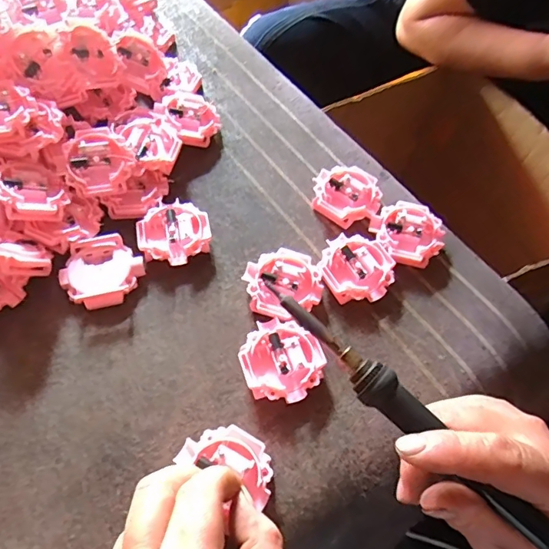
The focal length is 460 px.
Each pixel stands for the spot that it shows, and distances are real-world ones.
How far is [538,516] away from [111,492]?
0.223m

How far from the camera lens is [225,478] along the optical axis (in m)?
0.232

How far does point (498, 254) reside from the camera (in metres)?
0.914

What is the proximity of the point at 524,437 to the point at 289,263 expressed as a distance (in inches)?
6.92

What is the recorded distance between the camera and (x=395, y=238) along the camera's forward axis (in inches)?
13.80

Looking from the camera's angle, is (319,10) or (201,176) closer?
(201,176)

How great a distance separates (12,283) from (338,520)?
0.257 m

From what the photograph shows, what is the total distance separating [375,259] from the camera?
339mm

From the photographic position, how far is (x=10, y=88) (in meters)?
0.337

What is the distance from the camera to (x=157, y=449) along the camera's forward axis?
0.909 feet

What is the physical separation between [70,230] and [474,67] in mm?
671

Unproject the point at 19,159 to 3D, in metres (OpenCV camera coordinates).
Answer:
(-0.183, -0.083, 0.332)

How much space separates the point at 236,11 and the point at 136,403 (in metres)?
1.090

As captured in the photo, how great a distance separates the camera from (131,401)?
0.950ft

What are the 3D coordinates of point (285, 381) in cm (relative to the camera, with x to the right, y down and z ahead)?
(0.7, 6.8, 29.2)

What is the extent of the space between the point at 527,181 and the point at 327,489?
2.243 feet

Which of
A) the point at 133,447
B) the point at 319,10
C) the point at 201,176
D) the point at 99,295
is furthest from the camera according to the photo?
the point at 319,10

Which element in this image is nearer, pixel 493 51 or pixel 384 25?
pixel 493 51

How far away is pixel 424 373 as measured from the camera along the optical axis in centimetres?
30.9

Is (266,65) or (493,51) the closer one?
(266,65)

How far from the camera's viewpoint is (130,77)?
397mm

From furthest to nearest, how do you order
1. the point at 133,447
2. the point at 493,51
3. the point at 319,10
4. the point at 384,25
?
the point at 384,25, the point at 319,10, the point at 493,51, the point at 133,447

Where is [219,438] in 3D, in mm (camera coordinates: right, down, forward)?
(-32, 97, 273)
